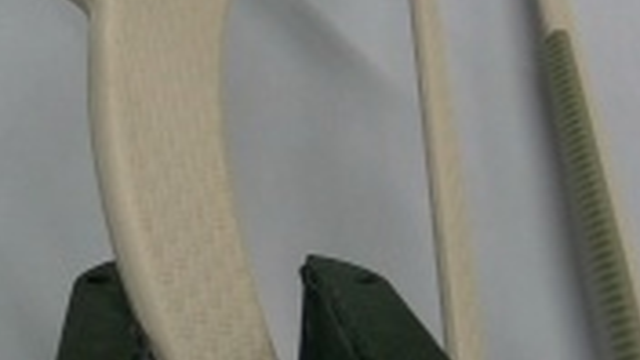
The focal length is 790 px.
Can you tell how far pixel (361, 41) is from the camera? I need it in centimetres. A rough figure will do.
20
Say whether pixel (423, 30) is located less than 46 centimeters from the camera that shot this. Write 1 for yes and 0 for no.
1
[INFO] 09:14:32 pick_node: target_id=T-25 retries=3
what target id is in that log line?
T-25
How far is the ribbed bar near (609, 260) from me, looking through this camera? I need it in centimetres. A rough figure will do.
18
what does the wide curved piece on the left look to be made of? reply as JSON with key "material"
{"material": "probably plastic"}
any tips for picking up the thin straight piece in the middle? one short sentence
Close the jaws across its narrow width and grip gently so it doesn't twist.
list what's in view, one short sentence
A wide curved beige piece, a thin beige strip, a beige piece with a ribbed green section, and dark gripper fingers, against a pale grey background.
